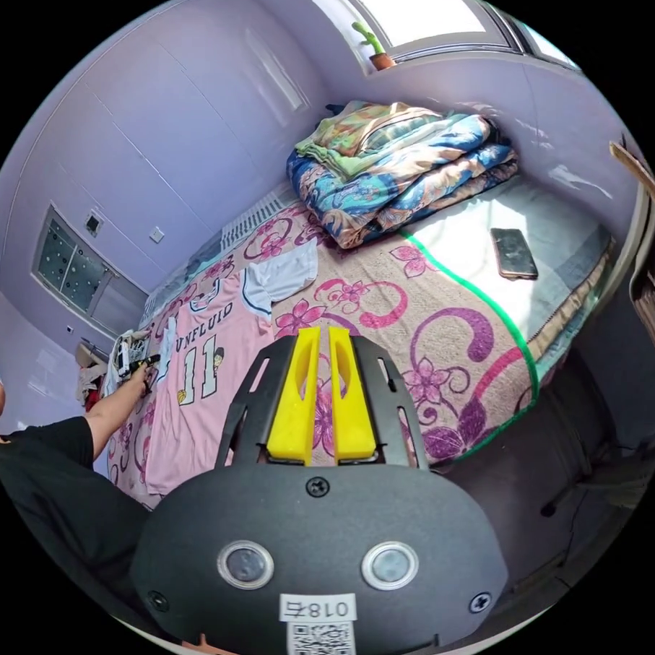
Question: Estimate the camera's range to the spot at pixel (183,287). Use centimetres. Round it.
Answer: 112 centimetres

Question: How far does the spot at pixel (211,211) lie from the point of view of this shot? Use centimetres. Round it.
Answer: 129 centimetres

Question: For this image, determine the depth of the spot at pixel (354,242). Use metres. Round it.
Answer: 0.52 metres

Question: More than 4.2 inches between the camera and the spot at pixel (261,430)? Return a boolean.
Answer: False

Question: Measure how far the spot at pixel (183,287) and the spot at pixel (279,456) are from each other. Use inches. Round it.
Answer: 57 inches

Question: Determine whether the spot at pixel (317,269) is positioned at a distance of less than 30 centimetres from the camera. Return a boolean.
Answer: False

